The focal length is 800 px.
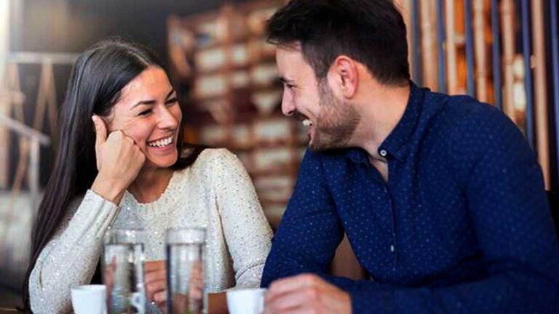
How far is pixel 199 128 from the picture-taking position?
453cm

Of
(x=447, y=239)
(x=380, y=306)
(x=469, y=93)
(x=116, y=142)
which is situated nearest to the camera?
(x=380, y=306)

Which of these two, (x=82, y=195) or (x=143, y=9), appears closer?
(x=82, y=195)

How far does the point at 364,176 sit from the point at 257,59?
2909mm

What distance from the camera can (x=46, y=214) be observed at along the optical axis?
1.95m

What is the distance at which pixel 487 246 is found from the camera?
1315 millimetres

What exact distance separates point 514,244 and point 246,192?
0.92 meters

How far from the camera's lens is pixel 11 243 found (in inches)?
158

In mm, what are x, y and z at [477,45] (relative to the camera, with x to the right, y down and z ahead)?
(866, -490, 3520)

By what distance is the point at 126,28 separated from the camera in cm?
433

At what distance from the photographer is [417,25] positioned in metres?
3.22

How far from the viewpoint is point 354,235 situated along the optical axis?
1.61 m

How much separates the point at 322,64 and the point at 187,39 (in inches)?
120

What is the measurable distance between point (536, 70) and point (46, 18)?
8.34ft

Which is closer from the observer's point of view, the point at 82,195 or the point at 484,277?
the point at 484,277

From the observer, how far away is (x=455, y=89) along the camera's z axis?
11.1 feet

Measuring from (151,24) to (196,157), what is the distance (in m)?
2.38

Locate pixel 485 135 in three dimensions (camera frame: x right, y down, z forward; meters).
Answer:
(0.35, -0.04, 1.37)

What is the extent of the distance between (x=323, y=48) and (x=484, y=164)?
394 millimetres

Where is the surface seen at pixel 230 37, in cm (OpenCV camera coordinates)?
(-28, -67, 450)

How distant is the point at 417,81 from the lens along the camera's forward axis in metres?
3.26

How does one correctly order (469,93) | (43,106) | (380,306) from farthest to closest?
(43,106) → (469,93) → (380,306)

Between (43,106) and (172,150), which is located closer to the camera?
(172,150)
